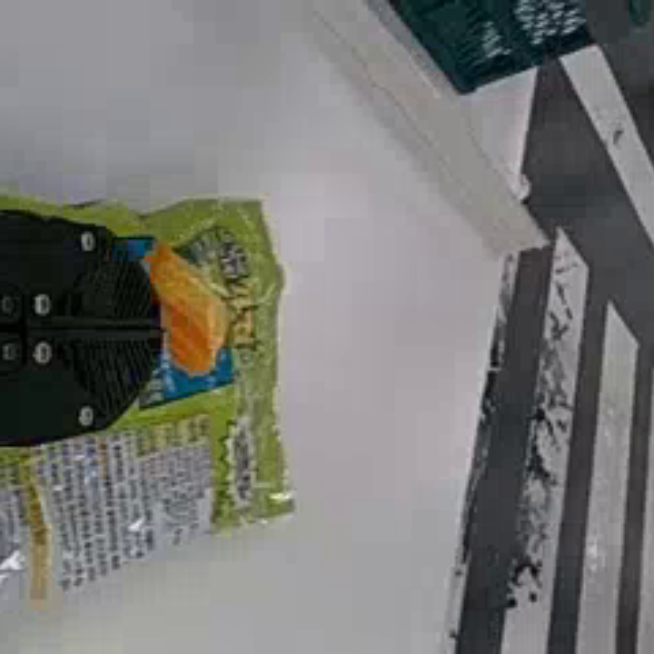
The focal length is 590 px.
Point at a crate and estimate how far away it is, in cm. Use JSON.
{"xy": [486, 36], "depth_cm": 48.5}
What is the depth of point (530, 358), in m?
2.41
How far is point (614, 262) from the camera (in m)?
3.32
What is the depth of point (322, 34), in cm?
40.0
